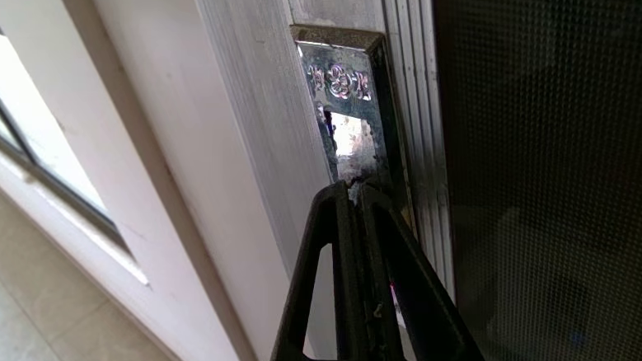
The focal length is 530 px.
### Depth difference? the spot at pixel (9, 257) vs. the spot at pixel (243, 344). Use a full sentence.
Subtracting the depth of the spot at pixel (243, 344) from that of the spot at pixel (9, 257) gives 1.5 m.

### Depth difference? the spot at pixel (34, 276) vs. the spot at pixel (124, 358). Use a full sentence.
Subtracting the depth of the spot at pixel (124, 358) from that of the spot at pixel (34, 276) gives 0.5 m.

### Depth difference? the spot at pixel (2, 241) vs. the spot at pixel (260, 346). Use a full sentence.
Subtracting the depth of the spot at pixel (260, 346) from that of the spot at pixel (2, 241) gives 1.6 m.

### distance the spot at pixel (243, 344) and the spot at pixel (34, 276)
Use a full sentence.
The Euclidean distance from the spot at pixel (243, 344) to the spot at pixel (34, 276) measures 1.7 m.

### How long would a straight line from the spot at pixel (9, 257) to the spot at pixel (124, 358) be? Use a full sentence.
In the real scene, the spot at pixel (9, 257) and the spot at pixel (124, 358) are separated by 1.0 m, point to point.

